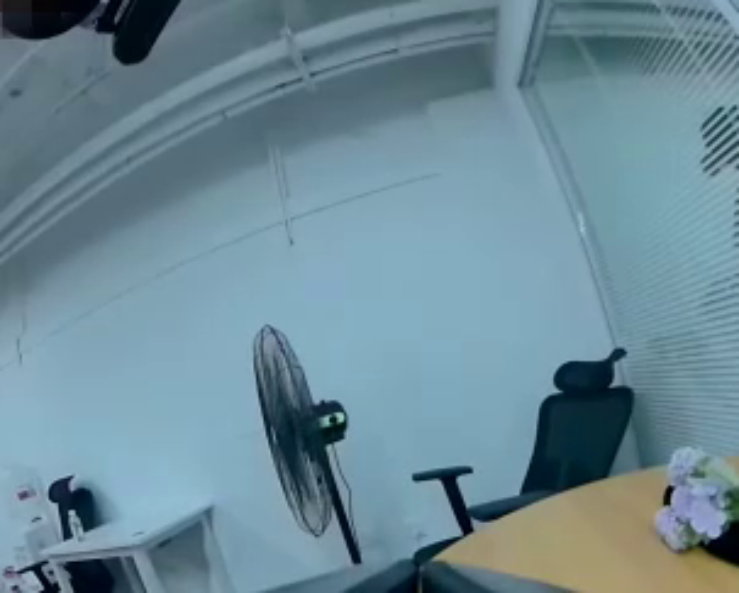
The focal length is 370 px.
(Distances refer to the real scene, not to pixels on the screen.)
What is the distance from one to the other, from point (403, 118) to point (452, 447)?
1.87 metres

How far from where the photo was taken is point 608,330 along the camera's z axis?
1.43 meters

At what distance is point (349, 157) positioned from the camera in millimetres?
2126

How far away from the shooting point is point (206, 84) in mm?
1778

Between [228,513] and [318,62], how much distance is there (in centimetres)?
245.8

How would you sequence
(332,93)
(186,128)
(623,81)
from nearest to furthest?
1. (623,81)
2. (186,128)
3. (332,93)

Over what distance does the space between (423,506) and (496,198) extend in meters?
1.64

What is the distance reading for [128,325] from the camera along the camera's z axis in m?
2.18

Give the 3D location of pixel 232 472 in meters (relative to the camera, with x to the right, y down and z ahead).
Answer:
(-0.788, 0.938, 1.840)

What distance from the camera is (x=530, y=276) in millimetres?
1718

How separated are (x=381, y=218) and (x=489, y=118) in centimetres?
86.9

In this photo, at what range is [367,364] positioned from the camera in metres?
1.81

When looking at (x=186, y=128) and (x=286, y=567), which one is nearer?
(x=286, y=567)

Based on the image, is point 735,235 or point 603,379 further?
point 603,379

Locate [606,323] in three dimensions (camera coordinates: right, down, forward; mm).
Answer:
(1051, 84, 1430)

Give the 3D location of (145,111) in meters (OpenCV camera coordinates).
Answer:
(-1.190, -1.013, 1.803)

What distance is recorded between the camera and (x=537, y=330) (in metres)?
1.65

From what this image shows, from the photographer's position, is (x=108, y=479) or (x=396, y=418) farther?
(x=108, y=479)

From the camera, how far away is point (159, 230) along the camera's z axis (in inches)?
90.08

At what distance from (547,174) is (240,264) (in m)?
1.70

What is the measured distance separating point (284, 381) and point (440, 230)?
110.8 cm

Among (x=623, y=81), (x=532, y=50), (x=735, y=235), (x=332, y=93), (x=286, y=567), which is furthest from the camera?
(x=332, y=93)

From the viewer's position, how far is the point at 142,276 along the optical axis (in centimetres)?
223.4
